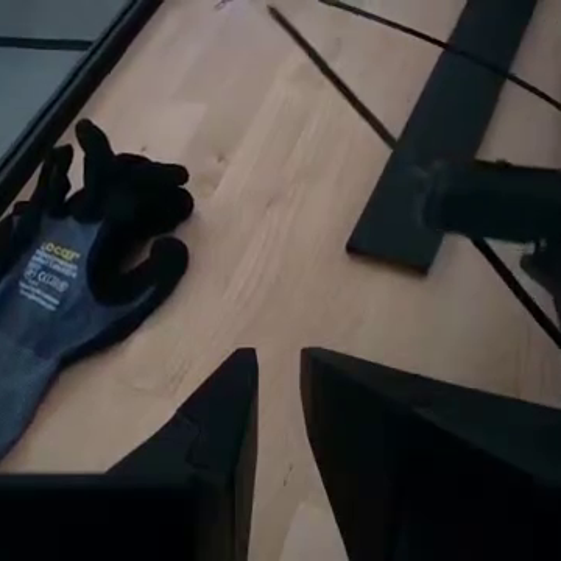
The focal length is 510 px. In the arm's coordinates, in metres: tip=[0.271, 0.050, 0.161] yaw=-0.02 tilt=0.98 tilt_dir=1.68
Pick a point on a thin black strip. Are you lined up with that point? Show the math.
Thin black strip: at (525, 301)
Spot straight below the gripper: (324, 517)
Gap right in the image ≈ 0.118 m
Gap up in the image ≈ 0.101 m
Image right, in the arm's axes = (cos(yaw), sin(yaw)) = (cos(-0.02), sin(-0.02)) = (1.000, -0.020)
Image up, in the arm's axes = (-sin(yaw), cos(yaw)) = (0.020, 1.000)
Move = gap right × image right + gap up × image up = 0.118 × (1.000, -0.020) + 0.101 × (0.020, 1.000) = (0.120, 0.099) m
Target = tip + move = (0.271, 0.050) + (0.120, 0.099) = (0.391, 0.149) m
Length of the move = √(0.120² + 0.099²) = 0.156 m
Lined up (within 0.02 m)? 0.156 ≥ 0.02, so no
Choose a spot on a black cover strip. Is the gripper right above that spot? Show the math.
Black cover strip: at (457, 103)
Spot straight below the gripper: (324, 517)
Gap right in the image ≈ 0.117 m
Gap up in the image ≈ 0.254 m
Image right, in the arm's axes = (cos(yaw), sin(yaw)) = (cos(-0.02), sin(-0.02)) = (1.000, -0.020)
Image up, in the arm's axes = (-sin(yaw), cos(yaw)) = (0.020, 1.000)
Move = gap right × image right + gap up × image up = 0.117 × (1.000, -0.020) + 0.254 × (0.020, 1.000) = (0.122, 0.252) m
Target = tip + move = (0.271, 0.050) + (0.122, 0.252) = (0.393, 0.302) m
Length of the move = √(0.122² + 0.252²) = 0.280 m
Lined up (within 0.02 m)? 0.280 ≥ 0.02, so no
